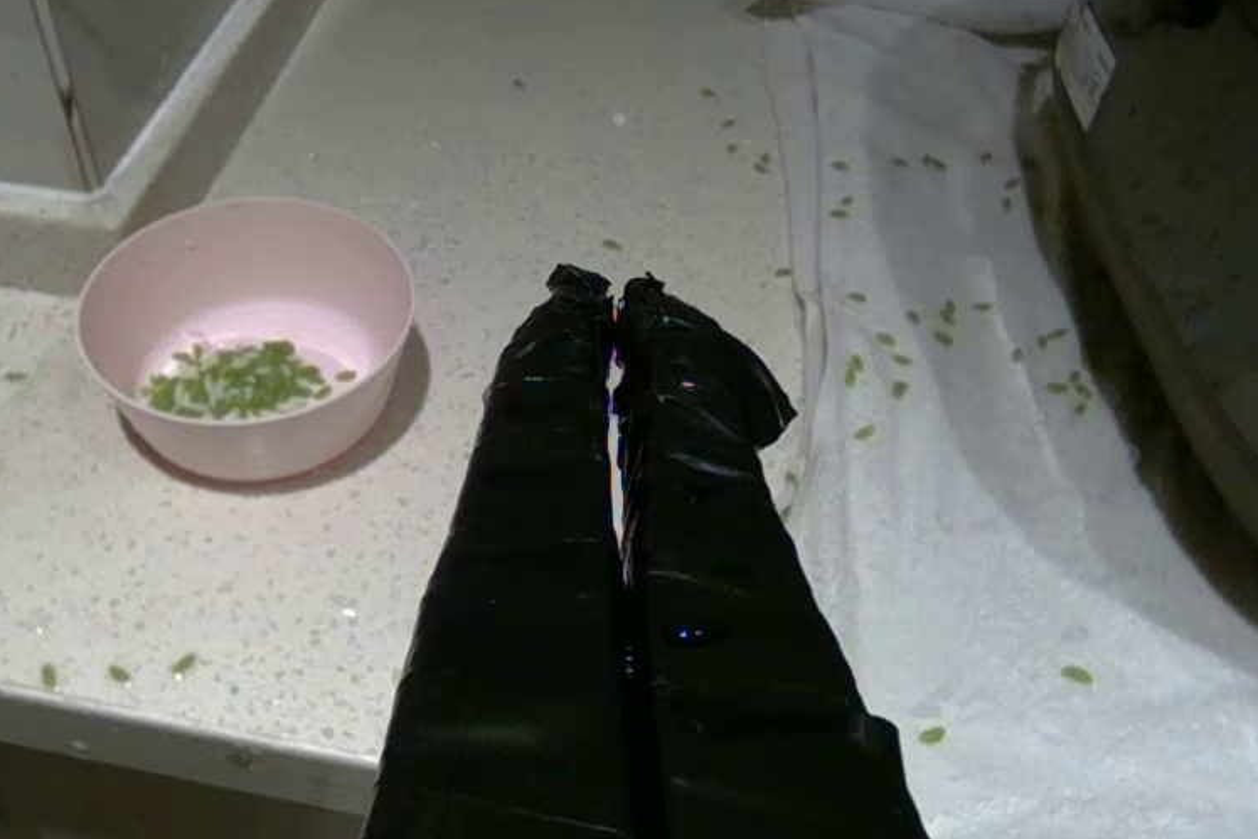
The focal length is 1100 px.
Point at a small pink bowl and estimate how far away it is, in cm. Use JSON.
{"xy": [266, 267], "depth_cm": 44.2}
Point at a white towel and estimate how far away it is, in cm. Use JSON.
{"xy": [1247, 797], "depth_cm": 32.0}
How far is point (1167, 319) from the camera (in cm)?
37.8
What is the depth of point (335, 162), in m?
0.53
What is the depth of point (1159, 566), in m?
0.38
